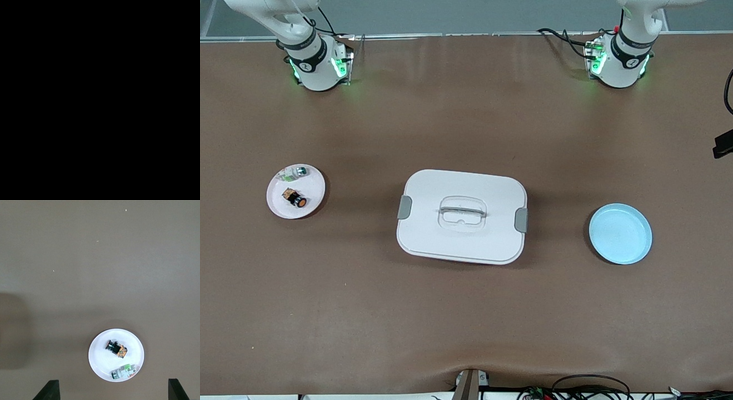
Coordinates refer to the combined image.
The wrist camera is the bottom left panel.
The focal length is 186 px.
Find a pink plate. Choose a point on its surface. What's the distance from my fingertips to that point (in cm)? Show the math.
Where the fingertips would meet: pixel (113, 383), depth: about 16.4 cm
Pink plate: pixel (100, 360), depth: about 62.8 cm
Forward = object depth - fingertip depth = 62.8 - 16.4 = 46.4 cm
Right of the fingertips: about -7.5 cm
Down from the fingertips: about 9.3 cm
Straight-line distance = sqrt(forward^2 + right^2 + down^2) = sqrt(46.4^2 + (-7.5)^2 + 9.3^2) = 47.9 cm
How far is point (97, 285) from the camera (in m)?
0.599
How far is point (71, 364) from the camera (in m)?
0.631
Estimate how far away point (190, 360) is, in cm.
64.7
